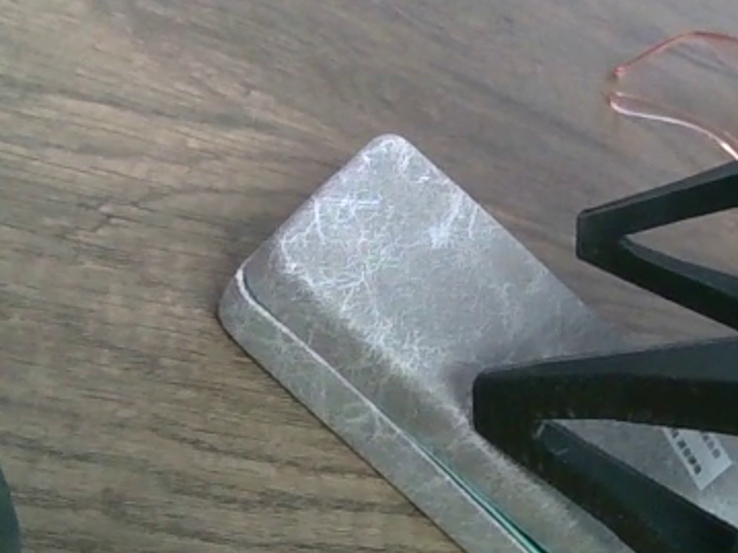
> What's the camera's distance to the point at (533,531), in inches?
7.6 in
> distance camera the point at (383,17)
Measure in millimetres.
318 mm
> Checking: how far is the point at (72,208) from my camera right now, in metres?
0.198 m
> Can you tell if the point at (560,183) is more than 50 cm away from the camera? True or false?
false
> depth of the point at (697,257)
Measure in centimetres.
34.9 cm
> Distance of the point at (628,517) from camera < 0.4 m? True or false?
true
